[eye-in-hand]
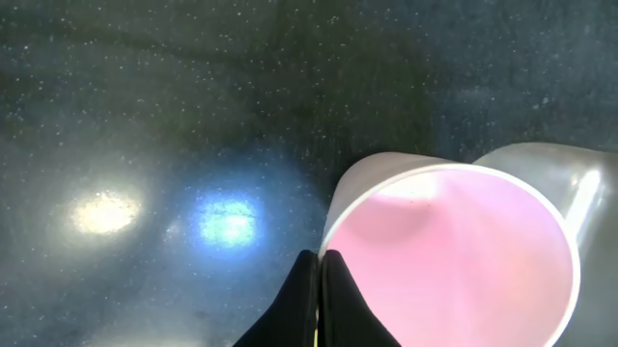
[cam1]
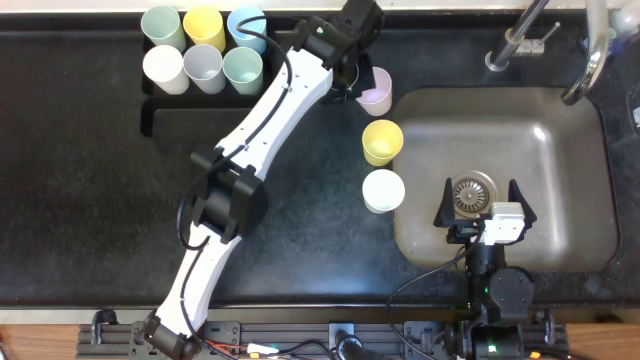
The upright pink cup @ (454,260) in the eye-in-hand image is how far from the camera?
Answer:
129 mm
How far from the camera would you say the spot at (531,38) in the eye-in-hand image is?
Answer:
175 mm
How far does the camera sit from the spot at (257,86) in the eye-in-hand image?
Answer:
147 mm
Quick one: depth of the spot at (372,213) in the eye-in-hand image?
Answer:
163 mm
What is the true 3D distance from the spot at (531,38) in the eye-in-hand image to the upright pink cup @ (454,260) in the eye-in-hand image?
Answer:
138 mm
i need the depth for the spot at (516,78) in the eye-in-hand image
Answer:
179 mm
